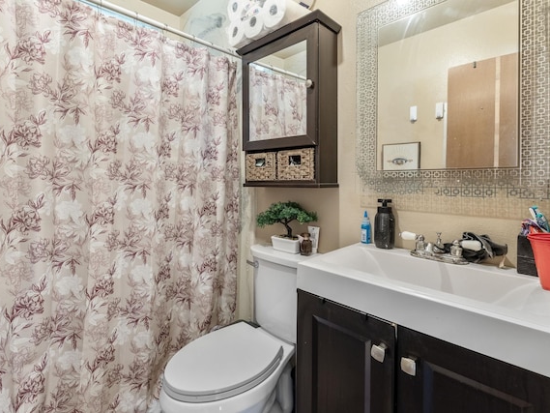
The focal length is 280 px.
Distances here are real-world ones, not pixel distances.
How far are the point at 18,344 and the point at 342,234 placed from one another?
1.35 metres

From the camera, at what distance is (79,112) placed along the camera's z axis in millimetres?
1200

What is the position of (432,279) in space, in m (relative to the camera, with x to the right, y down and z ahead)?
(0.53, 0.24, 0.95)

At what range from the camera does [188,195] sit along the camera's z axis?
151 cm

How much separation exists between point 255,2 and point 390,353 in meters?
1.55

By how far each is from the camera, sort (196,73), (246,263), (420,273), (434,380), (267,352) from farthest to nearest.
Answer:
(246,263) > (196,73) > (267,352) > (420,273) > (434,380)

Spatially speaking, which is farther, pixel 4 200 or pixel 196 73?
pixel 196 73

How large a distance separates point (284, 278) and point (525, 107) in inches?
40.4

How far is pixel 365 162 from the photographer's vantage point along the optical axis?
47.5 inches

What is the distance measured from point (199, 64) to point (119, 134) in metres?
0.56

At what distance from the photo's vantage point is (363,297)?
0.77 metres

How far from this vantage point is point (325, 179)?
4.06 feet

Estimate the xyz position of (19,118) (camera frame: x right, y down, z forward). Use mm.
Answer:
(-950, -328, 1084)

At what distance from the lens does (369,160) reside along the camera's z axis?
3.92 feet

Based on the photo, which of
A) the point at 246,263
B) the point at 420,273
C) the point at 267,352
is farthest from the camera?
the point at 246,263

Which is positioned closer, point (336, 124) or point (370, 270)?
point (370, 270)

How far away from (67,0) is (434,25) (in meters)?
1.41

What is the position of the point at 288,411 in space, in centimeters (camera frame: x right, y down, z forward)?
(6, 91, 126)

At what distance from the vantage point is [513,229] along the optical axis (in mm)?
876

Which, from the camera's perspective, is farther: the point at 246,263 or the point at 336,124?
the point at 246,263

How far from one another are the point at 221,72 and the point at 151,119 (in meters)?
0.50

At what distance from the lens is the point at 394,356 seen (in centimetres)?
71

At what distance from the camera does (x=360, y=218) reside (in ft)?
4.06
